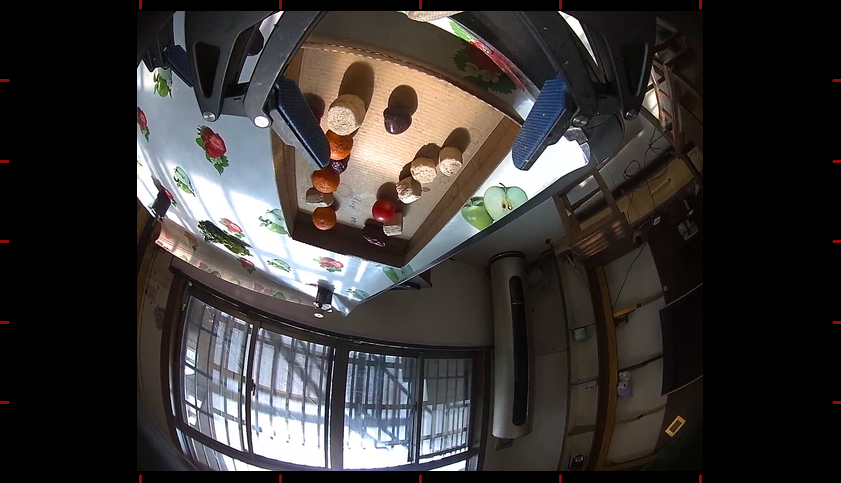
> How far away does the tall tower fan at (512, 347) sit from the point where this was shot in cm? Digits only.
146.3
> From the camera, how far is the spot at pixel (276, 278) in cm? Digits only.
62.4
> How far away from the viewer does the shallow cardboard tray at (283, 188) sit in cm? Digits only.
22.7
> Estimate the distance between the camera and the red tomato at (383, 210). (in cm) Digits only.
26.0
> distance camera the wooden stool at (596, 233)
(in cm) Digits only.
79.1
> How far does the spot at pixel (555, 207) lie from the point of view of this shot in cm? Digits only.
137.1
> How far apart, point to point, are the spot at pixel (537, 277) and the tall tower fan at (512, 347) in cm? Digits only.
69.9
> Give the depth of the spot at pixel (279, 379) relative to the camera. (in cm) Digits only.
94.9
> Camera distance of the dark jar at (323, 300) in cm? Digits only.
64.1
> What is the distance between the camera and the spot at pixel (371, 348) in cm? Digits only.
139.3
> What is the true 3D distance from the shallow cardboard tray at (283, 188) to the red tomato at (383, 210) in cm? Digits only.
13.3
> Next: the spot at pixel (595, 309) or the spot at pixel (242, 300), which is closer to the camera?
spot at pixel (242, 300)
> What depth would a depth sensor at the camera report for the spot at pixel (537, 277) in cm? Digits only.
179.7
